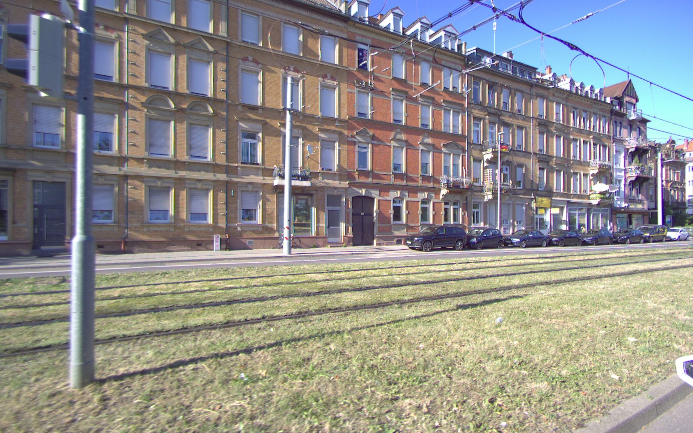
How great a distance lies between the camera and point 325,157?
25333 millimetres

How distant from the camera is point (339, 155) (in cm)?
2561

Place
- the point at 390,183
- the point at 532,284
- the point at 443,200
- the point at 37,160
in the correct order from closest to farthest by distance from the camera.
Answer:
the point at 532,284, the point at 37,160, the point at 390,183, the point at 443,200

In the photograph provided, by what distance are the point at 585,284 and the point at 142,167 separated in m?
20.7

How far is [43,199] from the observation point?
17842 mm

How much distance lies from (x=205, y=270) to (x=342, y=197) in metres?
15.5

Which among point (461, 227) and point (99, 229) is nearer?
point (99, 229)

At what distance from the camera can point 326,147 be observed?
25335 mm

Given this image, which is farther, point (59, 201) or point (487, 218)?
point (487, 218)

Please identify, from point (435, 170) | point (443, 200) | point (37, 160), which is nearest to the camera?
point (37, 160)

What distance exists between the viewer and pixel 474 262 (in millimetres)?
12680

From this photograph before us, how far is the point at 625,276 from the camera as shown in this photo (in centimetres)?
904

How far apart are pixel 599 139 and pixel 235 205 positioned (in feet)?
141

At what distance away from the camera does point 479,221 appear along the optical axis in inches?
1281

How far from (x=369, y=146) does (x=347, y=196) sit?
4.12m

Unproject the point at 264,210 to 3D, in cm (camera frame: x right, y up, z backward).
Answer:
(-549, 57, -2296)

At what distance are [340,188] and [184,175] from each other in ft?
33.6

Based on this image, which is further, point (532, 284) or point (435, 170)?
point (435, 170)

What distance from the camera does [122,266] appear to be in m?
12.9

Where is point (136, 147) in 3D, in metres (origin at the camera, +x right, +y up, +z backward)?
(-11.64, 3.75, -19.47)

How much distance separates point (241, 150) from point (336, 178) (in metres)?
6.69

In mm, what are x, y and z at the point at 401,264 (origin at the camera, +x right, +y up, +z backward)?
(1718, -1430, -11744)

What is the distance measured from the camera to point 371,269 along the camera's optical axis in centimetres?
1057
